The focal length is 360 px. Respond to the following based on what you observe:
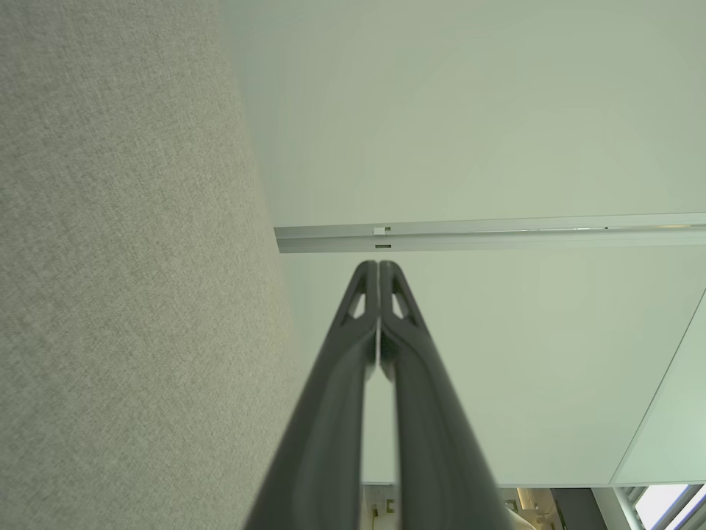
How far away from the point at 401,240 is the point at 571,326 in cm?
49.3

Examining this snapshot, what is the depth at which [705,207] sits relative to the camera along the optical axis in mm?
665

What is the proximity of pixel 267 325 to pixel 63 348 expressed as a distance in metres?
0.24

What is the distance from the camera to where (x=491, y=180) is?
2.242ft

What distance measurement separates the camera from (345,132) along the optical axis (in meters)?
0.66

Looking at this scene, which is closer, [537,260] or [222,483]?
[222,483]

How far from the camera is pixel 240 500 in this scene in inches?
12.47

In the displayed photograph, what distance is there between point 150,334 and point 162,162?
10.4 centimetres

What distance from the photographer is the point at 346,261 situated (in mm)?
826

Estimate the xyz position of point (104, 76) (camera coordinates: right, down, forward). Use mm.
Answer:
(-125, -95, 176)

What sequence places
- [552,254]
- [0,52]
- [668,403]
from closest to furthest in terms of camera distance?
[0,52] < [552,254] < [668,403]

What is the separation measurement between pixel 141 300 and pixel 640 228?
0.89 metres

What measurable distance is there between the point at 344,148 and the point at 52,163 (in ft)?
1.86

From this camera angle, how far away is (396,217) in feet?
2.46

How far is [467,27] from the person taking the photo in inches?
21.47

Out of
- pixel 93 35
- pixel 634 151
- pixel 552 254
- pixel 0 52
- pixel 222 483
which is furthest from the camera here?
pixel 552 254

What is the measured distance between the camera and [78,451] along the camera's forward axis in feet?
0.54

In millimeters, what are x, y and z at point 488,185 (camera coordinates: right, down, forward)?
(273, -158, 691)

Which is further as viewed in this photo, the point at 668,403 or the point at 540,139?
the point at 668,403

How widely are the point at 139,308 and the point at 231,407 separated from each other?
140 mm

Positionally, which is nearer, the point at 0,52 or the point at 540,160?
the point at 0,52

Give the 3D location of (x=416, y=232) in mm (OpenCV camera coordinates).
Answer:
(142, -72, 764)

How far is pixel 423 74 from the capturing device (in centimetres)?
59.0
